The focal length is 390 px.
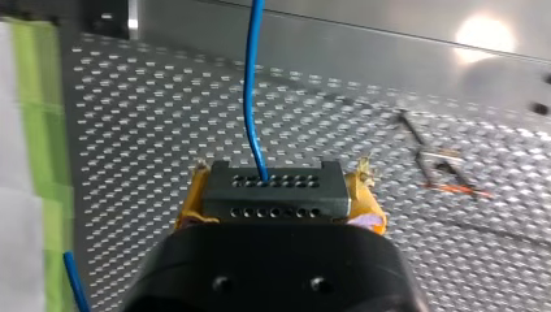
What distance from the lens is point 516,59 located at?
0.391 metres

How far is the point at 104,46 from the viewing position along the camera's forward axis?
1.425ft

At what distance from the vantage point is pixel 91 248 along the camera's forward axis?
556 mm

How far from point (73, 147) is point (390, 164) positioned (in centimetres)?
39.0

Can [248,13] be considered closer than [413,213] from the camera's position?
Yes

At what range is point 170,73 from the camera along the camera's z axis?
423 mm

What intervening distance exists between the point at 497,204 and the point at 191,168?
36.1cm

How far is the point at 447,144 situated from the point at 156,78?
330mm

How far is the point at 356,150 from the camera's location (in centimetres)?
44.1

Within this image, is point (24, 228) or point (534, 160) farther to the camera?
point (24, 228)

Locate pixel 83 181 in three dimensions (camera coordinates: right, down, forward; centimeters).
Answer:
(-25.3, 1.9, 51.4)

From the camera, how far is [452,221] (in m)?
0.475

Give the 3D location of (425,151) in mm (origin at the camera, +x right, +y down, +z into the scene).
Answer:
(168, -17, 443)

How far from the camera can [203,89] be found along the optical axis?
0.418 m

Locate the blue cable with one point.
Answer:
(251, 83)

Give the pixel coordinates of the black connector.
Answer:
(260, 195)

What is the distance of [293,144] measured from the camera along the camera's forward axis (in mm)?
434

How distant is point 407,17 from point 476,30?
68 millimetres

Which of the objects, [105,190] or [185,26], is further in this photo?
[105,190]
